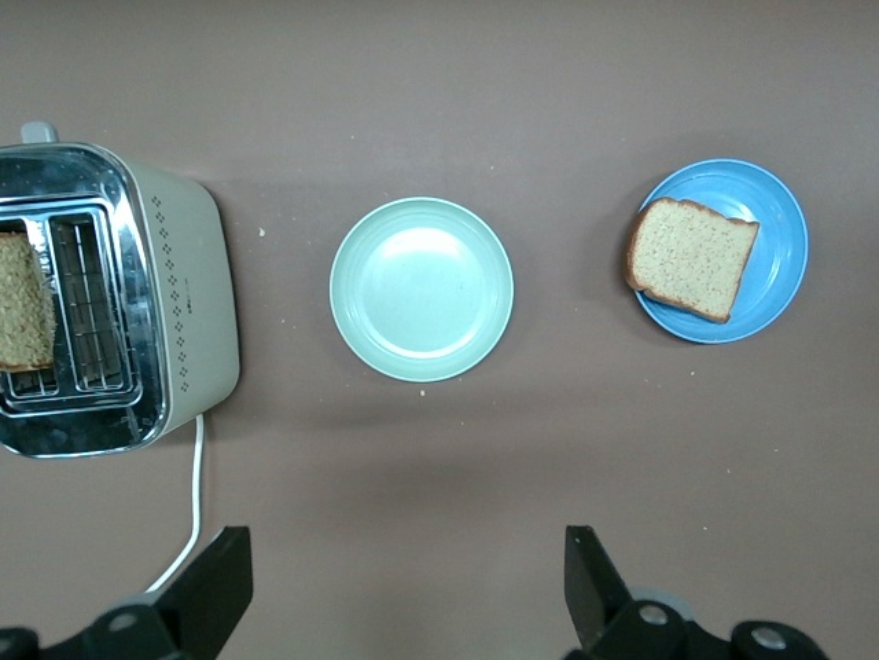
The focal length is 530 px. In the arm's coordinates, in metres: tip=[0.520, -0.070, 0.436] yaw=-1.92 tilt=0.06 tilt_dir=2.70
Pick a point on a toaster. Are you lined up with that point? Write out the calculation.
Toaster: pixel (124, 233)
Going straight down, the gripper lands at: (436, 334)
Offset right in the image ~ -0.236 m
Offset up in the image ~ 0.110 m
Image right, in the arm's axes = (cos(yaw), sin(yaw)) = (cos(-1.92), sin(-1.92)) = (-0.342, -0.940)
Image up, in the arm's axes = (-sin(yaw), cos(yaw)) = (0.940, -0.342)
Move = offset right * image right + offset up * image up = -0.236 * (-0.342, -0.940) + 0.110 * (0.940, -0.342) = (0.184, 0.184) m
Target = tip + move = (0.520, -0.070) + (0.184, 0.184) = (0.704, 0.114) m
Length of the move = sqrt(0.184**2 + 0.184**2) = 0.260 m
Lined up (within 0.02 m)? 0.260 >= 0.02, so no
